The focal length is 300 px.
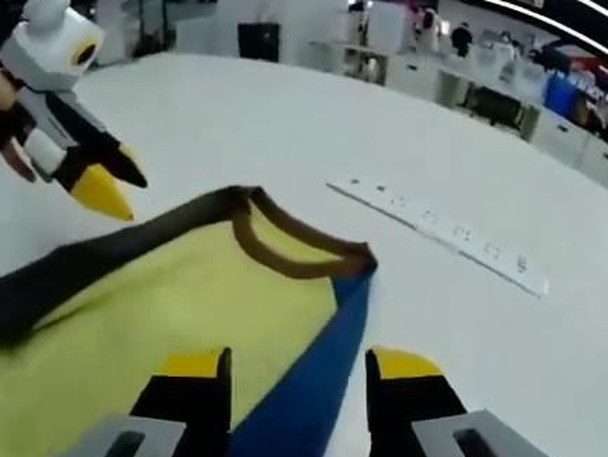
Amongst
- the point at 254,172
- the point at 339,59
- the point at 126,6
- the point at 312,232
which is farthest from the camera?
the point at 126,6

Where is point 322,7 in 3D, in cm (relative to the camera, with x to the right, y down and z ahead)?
(19.5, -218.6, 237.9)

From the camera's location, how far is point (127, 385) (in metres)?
0.15

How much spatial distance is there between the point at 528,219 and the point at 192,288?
1.429 ft

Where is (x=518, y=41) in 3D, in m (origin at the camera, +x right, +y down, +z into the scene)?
(4.698, -3.994, 4.266)

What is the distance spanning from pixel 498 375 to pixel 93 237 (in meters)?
0.39

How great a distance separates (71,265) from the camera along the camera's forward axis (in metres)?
0.21

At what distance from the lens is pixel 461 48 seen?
15.242 feet

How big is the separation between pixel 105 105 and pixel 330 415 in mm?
864

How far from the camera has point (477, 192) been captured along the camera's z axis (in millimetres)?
386

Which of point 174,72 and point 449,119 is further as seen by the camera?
point 174,72

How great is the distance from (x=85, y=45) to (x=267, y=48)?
252.6 cm

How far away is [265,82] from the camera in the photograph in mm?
782

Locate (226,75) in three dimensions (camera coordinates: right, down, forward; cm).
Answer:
(-24.9, -49.4, 85.5)

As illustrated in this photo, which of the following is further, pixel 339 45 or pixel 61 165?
pixel 339 45

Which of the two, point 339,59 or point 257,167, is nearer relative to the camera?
point 257,167

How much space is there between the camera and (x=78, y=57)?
0.16 meters

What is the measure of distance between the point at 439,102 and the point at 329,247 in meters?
2.31

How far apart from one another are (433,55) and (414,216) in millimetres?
2699

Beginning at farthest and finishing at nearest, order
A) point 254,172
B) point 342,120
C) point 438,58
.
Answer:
1. point 438,58
2. point 342,120
3. point 254,172

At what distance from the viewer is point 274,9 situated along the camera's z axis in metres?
2.20

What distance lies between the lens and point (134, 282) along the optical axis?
21.1 centimetres

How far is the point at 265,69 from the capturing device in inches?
37.24
